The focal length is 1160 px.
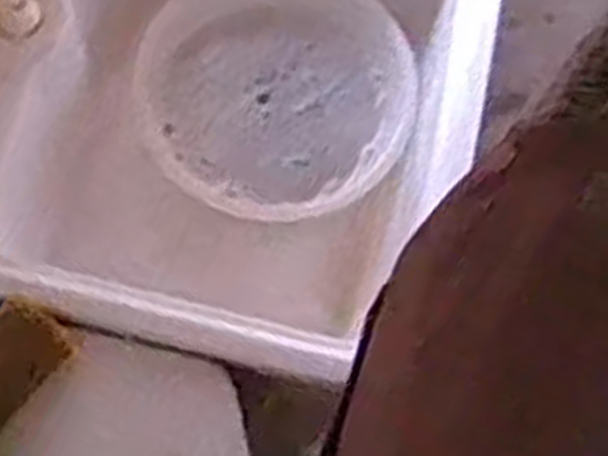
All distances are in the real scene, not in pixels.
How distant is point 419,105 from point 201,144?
0.22 m

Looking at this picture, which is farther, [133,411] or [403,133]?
[403,133]

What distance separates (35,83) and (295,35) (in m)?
0.31

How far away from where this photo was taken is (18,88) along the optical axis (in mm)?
1031

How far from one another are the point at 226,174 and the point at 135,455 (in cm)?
30.7

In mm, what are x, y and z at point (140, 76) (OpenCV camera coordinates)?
(-163, -151, 1139)

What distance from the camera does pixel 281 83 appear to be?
3.942ft

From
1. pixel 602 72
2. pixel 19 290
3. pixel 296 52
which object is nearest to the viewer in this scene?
pixel 602 72

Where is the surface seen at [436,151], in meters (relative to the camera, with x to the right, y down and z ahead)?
(0.123, -0.071, 1.083)

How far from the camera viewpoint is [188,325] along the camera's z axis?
0.97m

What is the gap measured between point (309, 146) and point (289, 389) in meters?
0.31

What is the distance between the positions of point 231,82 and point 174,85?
0.06 meters

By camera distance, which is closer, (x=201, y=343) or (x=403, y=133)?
(x=201, y=343)

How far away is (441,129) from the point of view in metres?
1.09

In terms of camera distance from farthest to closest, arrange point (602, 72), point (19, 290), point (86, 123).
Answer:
point (86, 123) > point (19, 290) > point (602, 72)

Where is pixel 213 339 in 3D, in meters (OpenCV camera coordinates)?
(-0.075, 0.093, 0.970)

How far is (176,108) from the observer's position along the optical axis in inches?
45.34

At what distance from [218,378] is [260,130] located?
1.017ft

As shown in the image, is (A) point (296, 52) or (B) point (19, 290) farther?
(A) point (296, 52)

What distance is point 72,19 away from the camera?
41.83 inches

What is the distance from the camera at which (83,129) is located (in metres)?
1.08

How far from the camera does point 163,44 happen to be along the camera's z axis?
1165 mm

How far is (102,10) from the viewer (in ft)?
3.58
